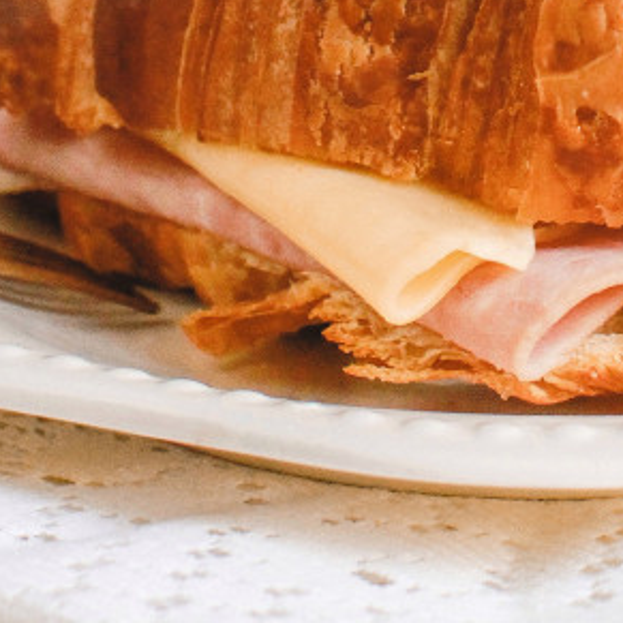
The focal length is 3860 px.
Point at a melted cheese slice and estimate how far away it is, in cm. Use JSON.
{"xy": [365, 221], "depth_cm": 41.8}
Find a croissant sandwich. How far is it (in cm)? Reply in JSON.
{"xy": [591, 56], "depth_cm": 41.5}
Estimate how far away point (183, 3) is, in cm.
43.5
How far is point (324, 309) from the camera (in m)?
0.42
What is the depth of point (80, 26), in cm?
44.2
